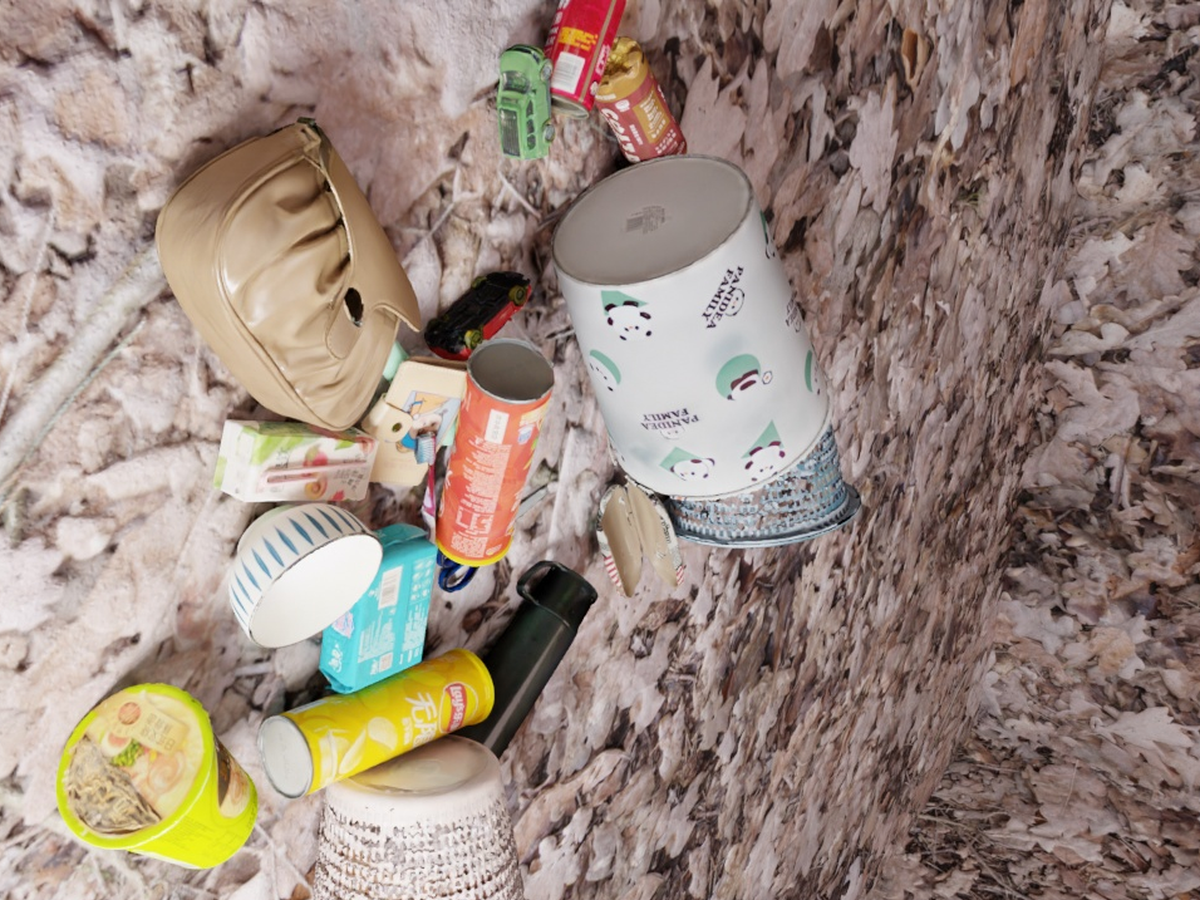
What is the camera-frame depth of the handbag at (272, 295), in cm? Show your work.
Edges: (211, 159), (367, 410)
True size across the line of sight ≈ 19.7 cm
Size in pixels = √((367 - 211)² + (410 - 159)²) = 296 px
Focal length ≈ 1150 px
Distance = focal length · true size / size in pixels = 1150 · 19.7 / 296 = 76.5 cm
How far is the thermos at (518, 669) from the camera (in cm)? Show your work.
Edges: (568, 567), (471, 740)
True size across the line of sight ≈ 19.9 cm
Size in pixels = √((568 - 471)² + (740 - 567)²) = 198 px
Distance = focal length · true size / size in pixels = 1150 · 19.9 / 198 = 115.6 cm
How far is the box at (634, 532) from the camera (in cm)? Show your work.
Edges: (609, 486), (634, 593)
True size across the line of sight ≈ 12.2 cm
Size in pixels = √((634 - 609)² + (593 - 486)²) = 110 px
Distance = focal length · true size / size in pixels = 1150 · 12.2 / 110 = 127.5 cm
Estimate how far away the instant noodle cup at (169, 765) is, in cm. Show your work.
Edges: (56, 789), (257, 789)
True size across the line of sight ≈ 14.1 cm
Size in pixels = 257 - 56 = 201 px
Distance = focal length · true size / size in pixels = 1150 · 14.1 / 201 = 80.7 cm
